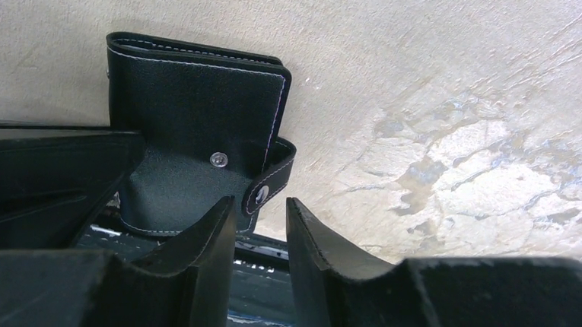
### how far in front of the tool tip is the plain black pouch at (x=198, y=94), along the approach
3.1 cm

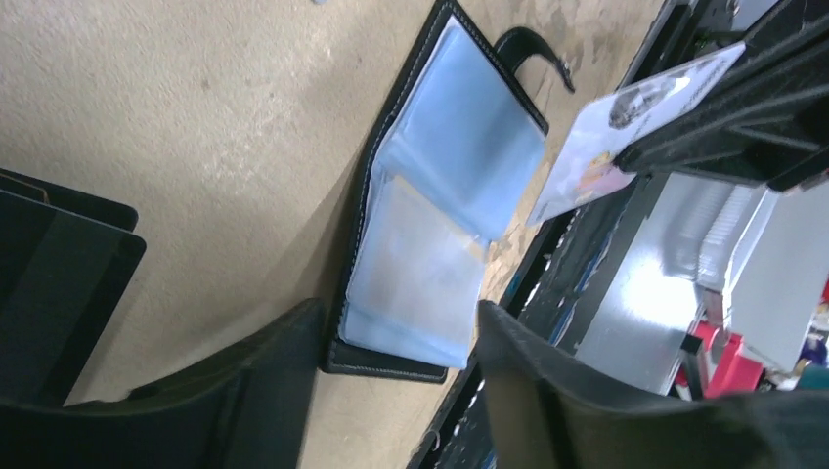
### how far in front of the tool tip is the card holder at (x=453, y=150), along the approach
7.5 cm

